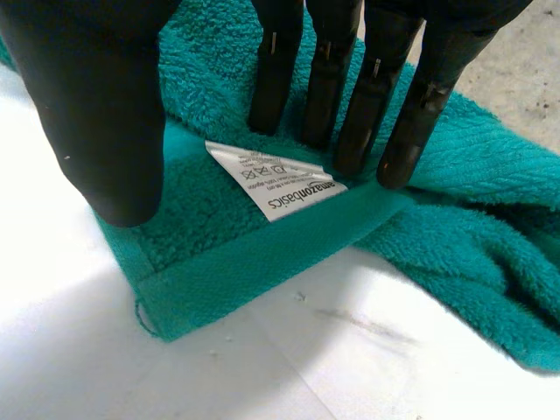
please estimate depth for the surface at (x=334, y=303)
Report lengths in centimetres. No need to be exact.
13 cm
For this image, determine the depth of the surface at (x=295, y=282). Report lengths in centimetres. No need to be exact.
13 cm
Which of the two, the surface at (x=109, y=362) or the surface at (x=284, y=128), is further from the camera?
the surface at (x=284, y=128)
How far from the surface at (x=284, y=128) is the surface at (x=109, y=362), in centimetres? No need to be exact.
12 cm
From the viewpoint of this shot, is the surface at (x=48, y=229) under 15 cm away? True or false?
true
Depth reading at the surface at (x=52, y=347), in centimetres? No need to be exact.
8 cm
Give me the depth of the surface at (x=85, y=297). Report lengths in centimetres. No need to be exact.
9 cm
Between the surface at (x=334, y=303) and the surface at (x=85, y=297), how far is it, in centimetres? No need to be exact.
8 cm
